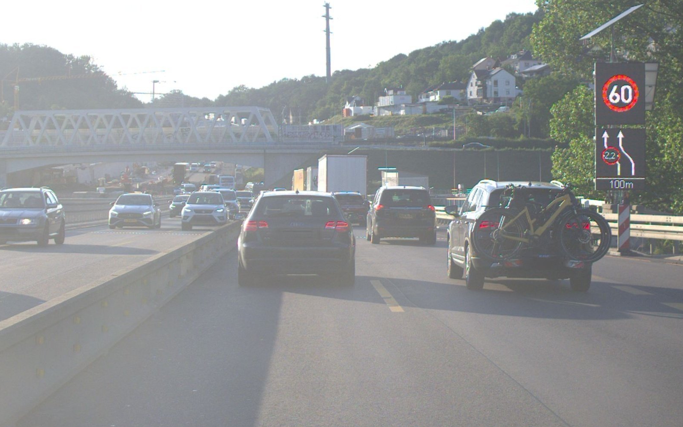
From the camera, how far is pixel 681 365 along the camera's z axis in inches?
495

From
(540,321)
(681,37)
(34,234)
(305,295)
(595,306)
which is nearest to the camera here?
(540,321)

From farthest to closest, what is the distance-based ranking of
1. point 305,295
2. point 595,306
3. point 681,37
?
point 681,37 → point 305,295 → point 595,306

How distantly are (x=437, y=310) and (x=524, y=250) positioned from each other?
252cm

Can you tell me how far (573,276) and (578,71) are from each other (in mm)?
58404

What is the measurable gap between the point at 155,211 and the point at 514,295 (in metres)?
39.3

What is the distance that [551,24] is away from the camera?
77618mm

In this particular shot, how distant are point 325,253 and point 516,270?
102 inches

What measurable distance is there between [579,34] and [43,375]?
69713 mm

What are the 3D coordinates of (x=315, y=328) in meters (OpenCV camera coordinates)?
(-0.27, 1.19, 15.40)

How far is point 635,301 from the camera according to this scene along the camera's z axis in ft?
64.6

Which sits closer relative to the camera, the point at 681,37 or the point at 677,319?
the point at 677,319

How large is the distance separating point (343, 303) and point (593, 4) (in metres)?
56.9

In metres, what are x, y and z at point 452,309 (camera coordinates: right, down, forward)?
(1.35, 1.16, 17.91)

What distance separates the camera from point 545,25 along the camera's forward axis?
253 feet

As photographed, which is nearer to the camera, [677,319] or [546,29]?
[677,319]

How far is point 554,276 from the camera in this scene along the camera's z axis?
1988cm

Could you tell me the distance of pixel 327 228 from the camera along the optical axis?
66.5 ft

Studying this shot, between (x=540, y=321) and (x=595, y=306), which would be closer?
(x=540, y=321)

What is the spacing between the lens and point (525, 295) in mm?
20497

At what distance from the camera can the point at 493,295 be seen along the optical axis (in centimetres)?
2041

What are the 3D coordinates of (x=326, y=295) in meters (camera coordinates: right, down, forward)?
(-0.21, 1.11, 20.08)

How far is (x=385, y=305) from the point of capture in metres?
18.6
